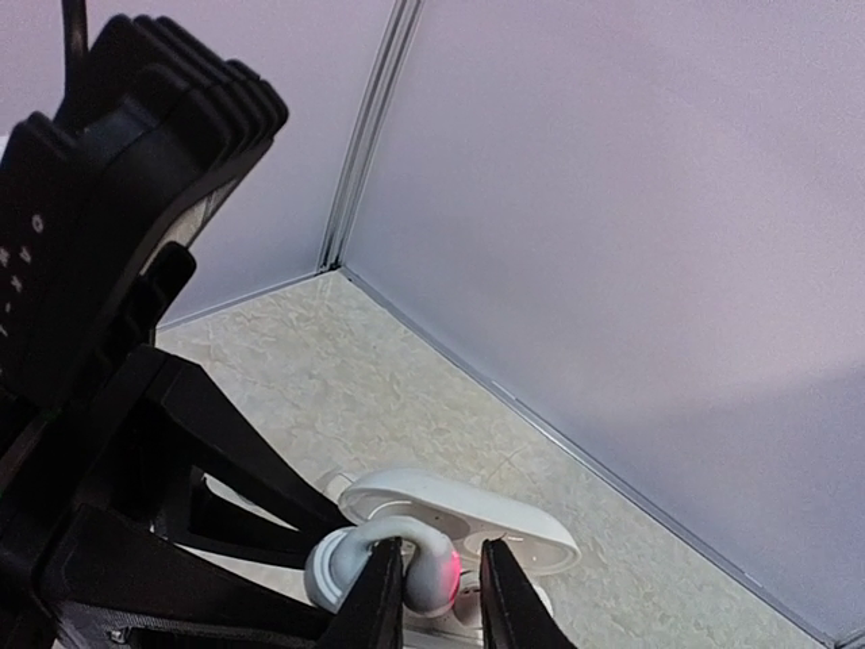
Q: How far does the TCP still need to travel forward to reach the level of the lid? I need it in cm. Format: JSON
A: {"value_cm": 1.0}
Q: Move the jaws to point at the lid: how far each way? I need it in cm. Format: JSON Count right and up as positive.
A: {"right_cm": 0.8, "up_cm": 0.5}
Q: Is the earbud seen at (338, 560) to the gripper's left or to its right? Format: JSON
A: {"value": "left"}
